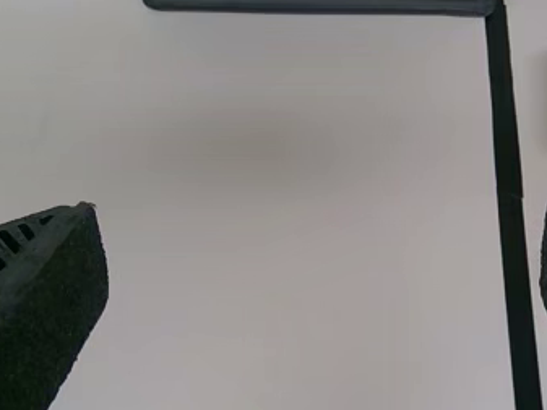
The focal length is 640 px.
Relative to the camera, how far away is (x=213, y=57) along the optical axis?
0.53m

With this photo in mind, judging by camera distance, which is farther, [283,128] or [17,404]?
[283,128]

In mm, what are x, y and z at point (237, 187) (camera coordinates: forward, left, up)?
(480, 25, 13)

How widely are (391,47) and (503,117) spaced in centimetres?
10.8

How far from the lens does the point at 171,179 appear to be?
490mm

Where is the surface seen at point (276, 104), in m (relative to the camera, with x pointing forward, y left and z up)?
(0.503, -0.003, 0.079)

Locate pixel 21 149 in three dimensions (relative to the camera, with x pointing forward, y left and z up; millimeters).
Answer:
(514, 188, 43)

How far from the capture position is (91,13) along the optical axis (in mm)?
557

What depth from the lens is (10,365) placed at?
0.292 ft

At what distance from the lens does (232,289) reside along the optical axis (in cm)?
45.1

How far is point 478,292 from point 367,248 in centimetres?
8.3

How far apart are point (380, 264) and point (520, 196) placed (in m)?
0.12

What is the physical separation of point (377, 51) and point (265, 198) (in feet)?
0.51

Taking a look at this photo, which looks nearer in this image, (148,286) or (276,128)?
(148,286)

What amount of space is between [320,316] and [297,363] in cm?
3.4

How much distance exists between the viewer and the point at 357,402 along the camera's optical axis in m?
0.41

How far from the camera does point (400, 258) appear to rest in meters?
0.44

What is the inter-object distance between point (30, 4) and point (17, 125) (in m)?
0.12

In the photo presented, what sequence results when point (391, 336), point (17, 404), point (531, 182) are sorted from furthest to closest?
point (531, 182)
point (391, 336)
point (17, 404)

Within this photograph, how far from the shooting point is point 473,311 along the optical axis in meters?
0.42

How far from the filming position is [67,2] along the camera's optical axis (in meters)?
0.56

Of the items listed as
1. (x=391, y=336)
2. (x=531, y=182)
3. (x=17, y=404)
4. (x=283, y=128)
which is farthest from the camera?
(x=283, y=128)

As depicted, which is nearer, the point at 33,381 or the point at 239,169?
the point at 33,381
